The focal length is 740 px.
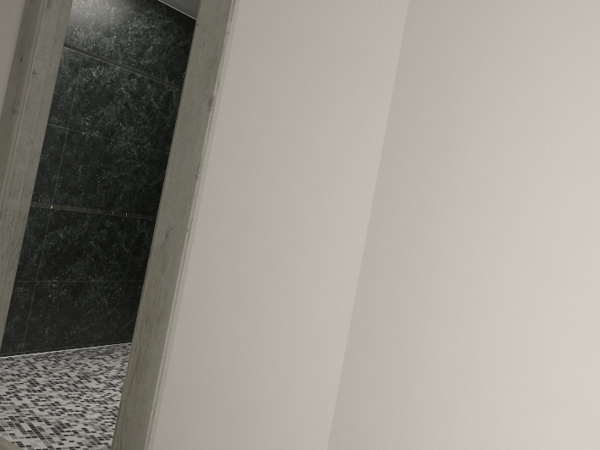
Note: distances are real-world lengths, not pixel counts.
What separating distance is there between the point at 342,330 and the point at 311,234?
374mm

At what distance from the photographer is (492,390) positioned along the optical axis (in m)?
2.32

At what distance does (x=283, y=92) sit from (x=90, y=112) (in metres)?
3.17

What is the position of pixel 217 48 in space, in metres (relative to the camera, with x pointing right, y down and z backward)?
(-0.33, -0.72, -3.06)

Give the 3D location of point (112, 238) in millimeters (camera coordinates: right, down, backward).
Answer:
(-1453, 103, -6126)

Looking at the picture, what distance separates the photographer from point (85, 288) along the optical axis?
5975mm

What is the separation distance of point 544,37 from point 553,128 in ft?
1.01

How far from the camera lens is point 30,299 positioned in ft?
18.2

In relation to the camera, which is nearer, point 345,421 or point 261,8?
point 345,421

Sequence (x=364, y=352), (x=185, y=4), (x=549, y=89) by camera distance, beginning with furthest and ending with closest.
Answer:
(x=185, y=4)
(x=364, y=352)
(x=549, y=89)

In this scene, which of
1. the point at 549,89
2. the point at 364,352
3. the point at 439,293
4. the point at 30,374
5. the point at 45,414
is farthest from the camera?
the point at 30,374

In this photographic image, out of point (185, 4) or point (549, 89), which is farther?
point (185, 4)

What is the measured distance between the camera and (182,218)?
3.08m

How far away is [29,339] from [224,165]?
127 inches

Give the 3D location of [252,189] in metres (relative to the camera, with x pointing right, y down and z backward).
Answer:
(-0.18, -0.14, -2.93)

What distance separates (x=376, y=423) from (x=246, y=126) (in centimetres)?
124

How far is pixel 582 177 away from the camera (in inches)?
86.2

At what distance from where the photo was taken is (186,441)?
2996 mm

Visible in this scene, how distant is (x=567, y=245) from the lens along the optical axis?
2202 mm

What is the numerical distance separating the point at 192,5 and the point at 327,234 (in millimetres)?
3948

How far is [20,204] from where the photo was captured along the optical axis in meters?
3.97

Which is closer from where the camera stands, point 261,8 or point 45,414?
point 261,8

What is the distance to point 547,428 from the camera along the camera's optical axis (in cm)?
219
